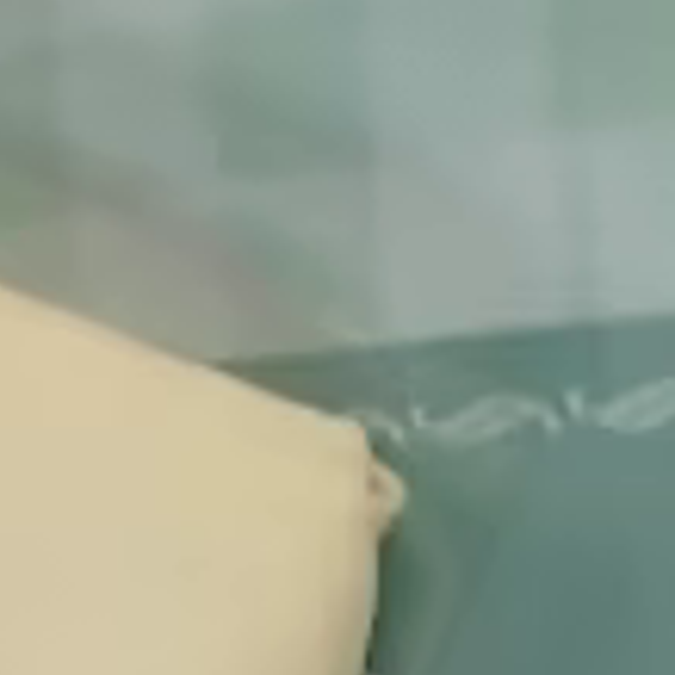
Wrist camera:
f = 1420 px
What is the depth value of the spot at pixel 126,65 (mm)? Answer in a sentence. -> Relative to the camera, the spot at pixel 126,65 sits at a depth of 360 mm.
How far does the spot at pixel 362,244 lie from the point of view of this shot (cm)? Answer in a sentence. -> The z-distance from the camera to the spot at pixel 362,244 is 33.0 cm.
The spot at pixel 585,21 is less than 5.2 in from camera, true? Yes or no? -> No.
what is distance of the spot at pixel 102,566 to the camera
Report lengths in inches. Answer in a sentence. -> The z-distance from the camera to the spot at pixel 102,566 is 12.9 in.
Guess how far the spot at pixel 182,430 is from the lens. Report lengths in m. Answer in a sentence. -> The spot at pixel 182,430 is at a depth of 0.325 m.
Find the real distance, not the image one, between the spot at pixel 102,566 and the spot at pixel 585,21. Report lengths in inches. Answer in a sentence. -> A string stretched from the spot at pixel 102,566 to the spot at pixel 585,21 would measure 6.4 in.
